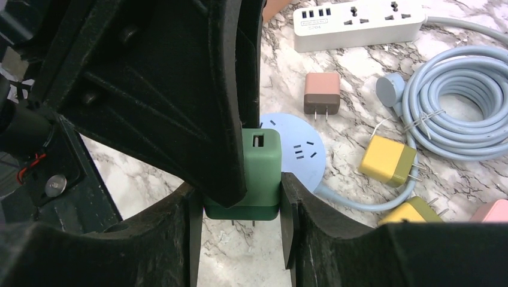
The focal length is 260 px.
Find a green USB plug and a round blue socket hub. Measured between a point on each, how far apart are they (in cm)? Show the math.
Green USB plug: at (256, 208), depth ≈ 13.4 cm
Round blue socket hub: at (304, 152), depth ≈ 27.6 cm
Offset in the image plane ≈ 5.6 cm
Depth offset = 27.6 − 13.4 = 14.2 cm
Straight-line distance = √(offset in the image plane² + depth offset²) = √(5.6² + 14.2²) = 15.3 cm
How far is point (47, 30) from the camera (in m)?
0.076
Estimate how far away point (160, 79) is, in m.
0.085
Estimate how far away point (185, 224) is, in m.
0.096
